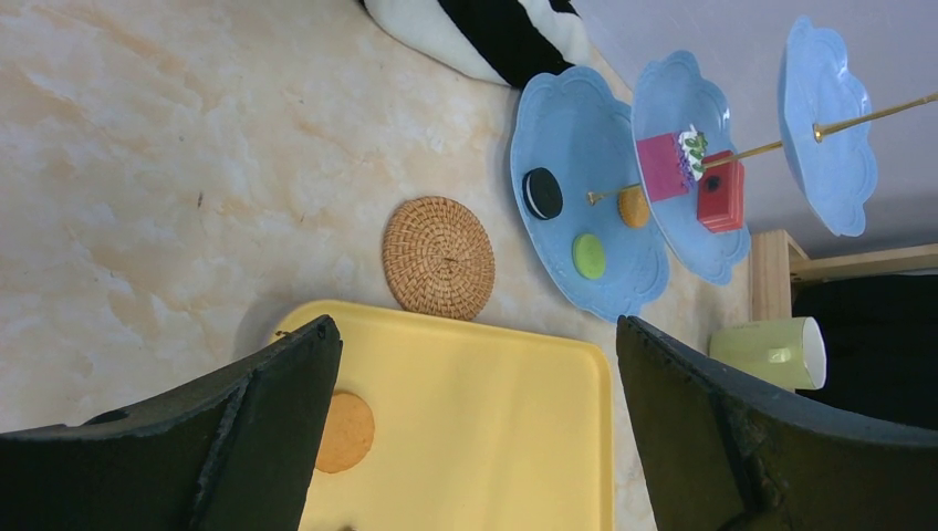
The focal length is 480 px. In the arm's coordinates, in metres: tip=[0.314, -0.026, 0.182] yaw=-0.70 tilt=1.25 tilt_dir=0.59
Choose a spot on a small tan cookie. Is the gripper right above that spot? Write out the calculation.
Small tan cookie: at (632, 208)
Where the gripper would land: (291, 360)
Error right in the image ≈ 0.335 m
Error up in the image ≈ 0.176 m
Image right, in the arm's axes = (cos(yaw), sin(yaw)) = (cos(-0.70), sin(-0.70)) = (0.765, -0.644)
Image up, in the arm's axes = (-sin(yaw), cos(yaw)) = (0.644, 0.765)
Move = error right × image right + error up × image up = 0.335 × (0.765, -0.644) + 0.176 × (0.644, 0.765) = (0.370, -0.081) m
Goal = tip + move = (0.314, -0.026) + (0.370, -0.081) = (0.684, -0.107) m
Distance to move = √(0.370² + (-0.081)²) = 0.379 m
Lined up (within 0.02 m)? 0.379 ≥ 0.02, so no
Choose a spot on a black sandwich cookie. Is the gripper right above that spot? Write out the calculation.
Black sandwich cookie: at (543, 194)
Where the gripper would land: (291, 360)
Error right in the image ≈ 0.201 m
Error up in the image ≈ 0.155 m
Image right, in the arm's axes = (cos(yaw), sin(yaw)) = (cos(-0.70), sin(-0.70)) = (0.765, -0.644)
Image up, in the arm's axes = (-sin(yaw), cos(yaw)) = (0.644, 0.765)
Move = error right × image right + error up × image up = 0.201 × (0.765, -0.644) + 0.155 × (0.644, 0.765) = (0.254, -0.011) m
Goal = tip + move = (0.314, -0.026) + (0.254, -0.011) = (0.568, -0.037) m
Distance to move = √(0.254² + (-0.011)²) = 0.254 m
Lined up (within 0.02 m)? 0.254 ≥ 0.02, so no
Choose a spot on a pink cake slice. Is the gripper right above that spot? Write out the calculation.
Pink cake slice: at (667, 166)
Where the gripper would land: (291, 360)
Error right in the image ≈ 0.207 m
Error up in the image ≈ 0.139 m
Image right, in the arm's axes = (cos(yaw), sin(yaw)) = (cos(-0.70), sin(-0.70)) = (0.765, -0.644)
Image up, in the arm's axes = (-sin(yaw), cos(yaw)) = (0.644, 0.765)
Move = error right × image right + error up × image up = 0.207 × (0.765, -0.644) + 0.139 × (0.644, 0.765) = (0.248, -0.027) m
Goal = tip + move = (0.314, -0.026) + (0.248, -0.027) = (0.562, -0.053) m
Distance to move = √(0.248² + (-0.027)²) = 0.249 m
Lined up (within 0.02 m)? 0.249 ≥ 0.02, so no
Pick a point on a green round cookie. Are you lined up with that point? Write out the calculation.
Green round cookie: at (589, 256)
Where the gripper would land: (291, 360)
Error right in the image ≈ 0.270 m
Error up in the image ≈ 0.112 m
Image right, in the arm's axes = (cos(yaw), sin(yaw)) = (cos(-0.70), sin(-0.70)) = (0.765, -0.644)
Image up, in the arm's axes = (-sin(yaw), cos(yaw)) = (0.644, 0.765)
Move = error right × image right + error up × image up = 0.270 × (0.765, -0.644) + 0.112 × (0.644, 0.765) = (0.279, -0.088) m
Goal = tip + move = (0.314, -0.026) + (0.279, -0.088) = (0.593, -0.114) m
Distance to move = √(0.279² + (-0.088)²) = 0.293 m
Lined up (within 0.02 m)? 0.293 ≥ 0.02, so no
